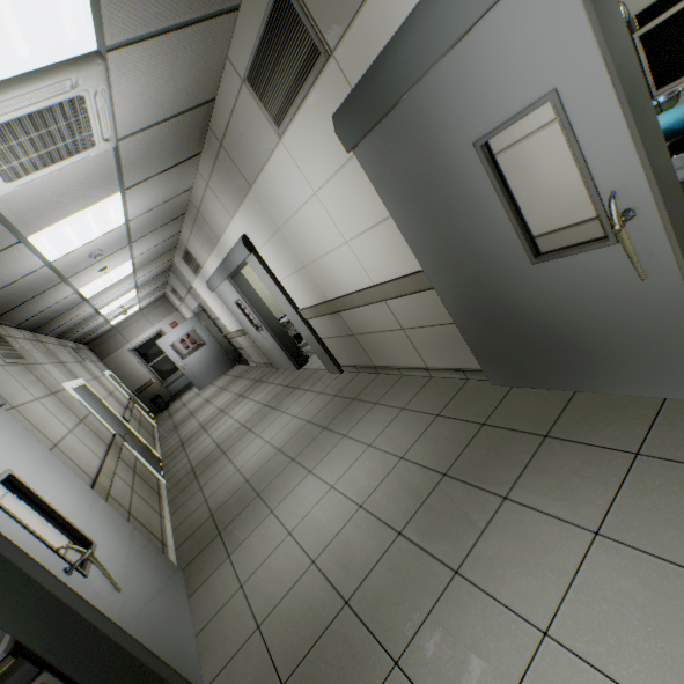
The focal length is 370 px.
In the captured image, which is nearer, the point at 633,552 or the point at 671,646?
the point at 671,646

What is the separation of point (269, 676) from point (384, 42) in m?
3.54

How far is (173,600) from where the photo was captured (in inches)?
112

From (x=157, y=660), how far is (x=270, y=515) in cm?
140

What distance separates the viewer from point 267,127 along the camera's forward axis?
3187mm

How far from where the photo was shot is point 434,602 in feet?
6.08

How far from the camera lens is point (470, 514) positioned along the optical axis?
2.16 m

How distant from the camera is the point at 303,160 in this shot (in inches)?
123

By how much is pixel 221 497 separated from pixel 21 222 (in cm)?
336

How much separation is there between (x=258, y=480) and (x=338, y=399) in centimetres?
135

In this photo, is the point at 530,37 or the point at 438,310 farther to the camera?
the point at 438,310

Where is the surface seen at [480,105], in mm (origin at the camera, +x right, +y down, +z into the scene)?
(666, -1126, 1766)

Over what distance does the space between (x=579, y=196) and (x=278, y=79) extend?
222 cm

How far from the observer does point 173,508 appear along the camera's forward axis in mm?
5064

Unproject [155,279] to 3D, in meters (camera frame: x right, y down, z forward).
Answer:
(-4.83, -1.62, 9.80)

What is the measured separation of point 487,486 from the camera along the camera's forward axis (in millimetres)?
2247

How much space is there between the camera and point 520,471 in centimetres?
220

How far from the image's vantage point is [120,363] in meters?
13.4

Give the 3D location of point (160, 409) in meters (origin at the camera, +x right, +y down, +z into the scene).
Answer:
(-6.49, 2.42, 13.45)

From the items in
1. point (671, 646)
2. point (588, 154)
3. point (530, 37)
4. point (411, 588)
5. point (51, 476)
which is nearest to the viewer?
point (671, 646)

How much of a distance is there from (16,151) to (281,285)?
307 centimetres

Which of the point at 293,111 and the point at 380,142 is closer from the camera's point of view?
the point at 380,142

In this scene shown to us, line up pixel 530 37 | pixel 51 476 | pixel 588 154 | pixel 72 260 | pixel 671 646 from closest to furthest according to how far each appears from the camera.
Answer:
pixel 671 646
pixel 530 37
pixel 588 154
pixel 51 476
pixel 72 260
